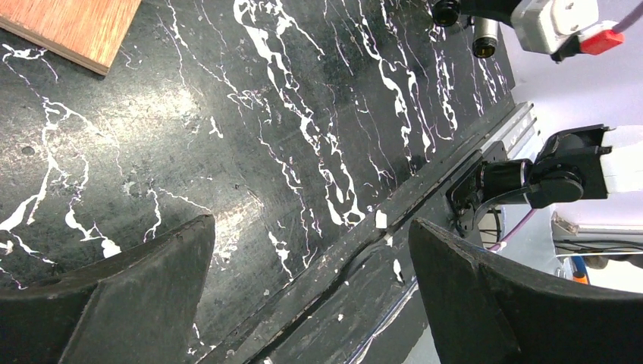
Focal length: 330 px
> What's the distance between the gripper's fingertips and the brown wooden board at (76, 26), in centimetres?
16.3 centimetres in a straight line.
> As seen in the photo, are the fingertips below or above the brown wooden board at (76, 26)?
The fingertips appear below the brown wooden board at (76, 26) in the photo.
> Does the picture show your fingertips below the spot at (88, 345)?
No.
